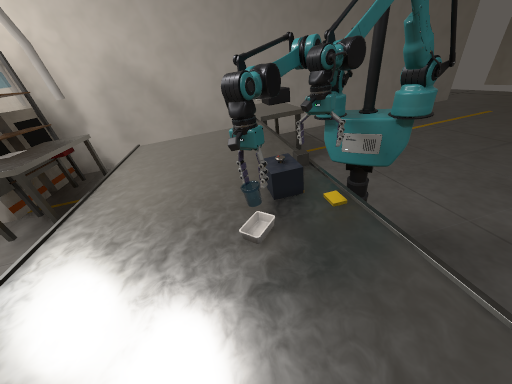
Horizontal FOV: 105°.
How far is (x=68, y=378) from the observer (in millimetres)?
419

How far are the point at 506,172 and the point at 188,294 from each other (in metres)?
3.464

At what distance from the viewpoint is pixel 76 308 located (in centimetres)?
55.7

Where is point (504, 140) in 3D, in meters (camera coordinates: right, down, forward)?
(3.593, -0.745, 2.870)

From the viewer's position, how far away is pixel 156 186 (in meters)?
1.165

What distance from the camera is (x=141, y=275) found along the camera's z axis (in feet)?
2.045

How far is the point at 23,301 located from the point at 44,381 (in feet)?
1.060

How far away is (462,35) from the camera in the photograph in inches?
177.20

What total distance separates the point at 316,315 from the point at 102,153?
5.051 metres

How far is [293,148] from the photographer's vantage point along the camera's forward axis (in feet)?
4.397

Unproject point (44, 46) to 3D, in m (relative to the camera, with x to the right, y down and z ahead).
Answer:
(-3.389, -2.332, 3.180)

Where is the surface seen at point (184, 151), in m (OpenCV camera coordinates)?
(-0.605, -0.343, 1.678)

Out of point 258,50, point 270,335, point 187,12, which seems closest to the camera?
point 270,335

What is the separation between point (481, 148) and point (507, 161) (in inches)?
17.41

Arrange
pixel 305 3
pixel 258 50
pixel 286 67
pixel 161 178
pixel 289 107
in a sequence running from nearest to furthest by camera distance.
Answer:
pixel 258 50 < pixel 286 67 < pixel 161 178 < pixel 289 107 < pixel 305 3

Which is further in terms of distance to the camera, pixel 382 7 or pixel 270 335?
pixel 382 7

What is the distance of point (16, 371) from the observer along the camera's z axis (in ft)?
1.455

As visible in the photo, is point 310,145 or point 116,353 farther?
point 310,145

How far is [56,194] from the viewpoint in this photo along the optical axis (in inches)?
137.57

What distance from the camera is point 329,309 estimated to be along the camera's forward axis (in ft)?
1.515

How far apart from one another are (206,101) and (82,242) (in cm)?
384.9

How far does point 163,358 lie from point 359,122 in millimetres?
1132
